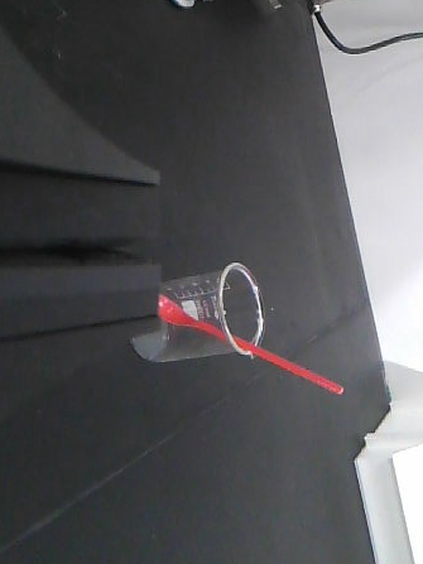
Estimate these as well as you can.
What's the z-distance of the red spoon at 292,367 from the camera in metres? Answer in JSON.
{"value_m": 0.399}
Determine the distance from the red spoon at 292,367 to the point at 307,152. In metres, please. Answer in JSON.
{"value_m": 0.431}
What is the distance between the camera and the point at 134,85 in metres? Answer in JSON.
{"value_m": 0.460}
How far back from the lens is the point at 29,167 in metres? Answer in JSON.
{"value_m": 0.080}
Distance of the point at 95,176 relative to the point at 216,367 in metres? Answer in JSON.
{"value_m": 0.409}
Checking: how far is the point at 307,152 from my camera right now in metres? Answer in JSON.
{"value_m": 0.765}
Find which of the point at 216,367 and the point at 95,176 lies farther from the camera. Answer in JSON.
{"value": "point at 216,367"}
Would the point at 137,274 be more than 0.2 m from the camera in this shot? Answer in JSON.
{"value": false}
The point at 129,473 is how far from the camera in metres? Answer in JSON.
{"value_m": 0.390}
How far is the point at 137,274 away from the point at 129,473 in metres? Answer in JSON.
{"value_m": 0.310}
